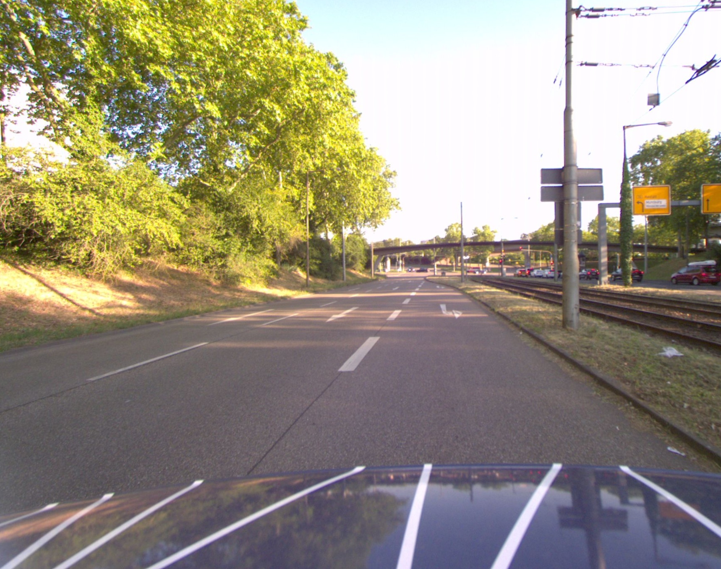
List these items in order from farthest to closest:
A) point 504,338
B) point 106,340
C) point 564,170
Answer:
point 106,340 → point 504,338 → point 564,170

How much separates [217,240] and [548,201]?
22011mm

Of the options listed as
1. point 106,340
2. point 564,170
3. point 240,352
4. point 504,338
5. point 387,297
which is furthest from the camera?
point 387,297

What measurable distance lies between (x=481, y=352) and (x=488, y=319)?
4.83 m

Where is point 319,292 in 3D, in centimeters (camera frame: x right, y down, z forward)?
(-288, 61, 3107)

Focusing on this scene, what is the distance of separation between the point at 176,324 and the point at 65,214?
5296mm

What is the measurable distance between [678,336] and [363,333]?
7.75 meters

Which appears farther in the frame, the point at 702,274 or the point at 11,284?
the point at 702,274

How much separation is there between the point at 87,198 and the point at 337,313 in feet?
38.8

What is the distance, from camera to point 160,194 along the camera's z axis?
18496 mm

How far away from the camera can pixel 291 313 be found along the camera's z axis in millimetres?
16433

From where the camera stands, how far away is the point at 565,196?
7.38m

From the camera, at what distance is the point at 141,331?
13327 mm

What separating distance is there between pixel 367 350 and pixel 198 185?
26325 mm

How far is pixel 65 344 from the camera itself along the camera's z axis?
1105 cm

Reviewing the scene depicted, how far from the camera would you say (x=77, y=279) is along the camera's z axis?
57.8 ft

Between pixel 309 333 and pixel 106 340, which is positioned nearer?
pixel 309 333

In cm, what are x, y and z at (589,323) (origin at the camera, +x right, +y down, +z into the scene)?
(589, 102, 891)

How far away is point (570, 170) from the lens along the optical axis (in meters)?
7.29

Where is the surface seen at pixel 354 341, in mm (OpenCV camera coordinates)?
(-54, 1353, 9344)

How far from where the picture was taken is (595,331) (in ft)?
26.2

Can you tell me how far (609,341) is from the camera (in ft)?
21.8

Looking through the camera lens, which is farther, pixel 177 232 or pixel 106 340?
pixel 177 232
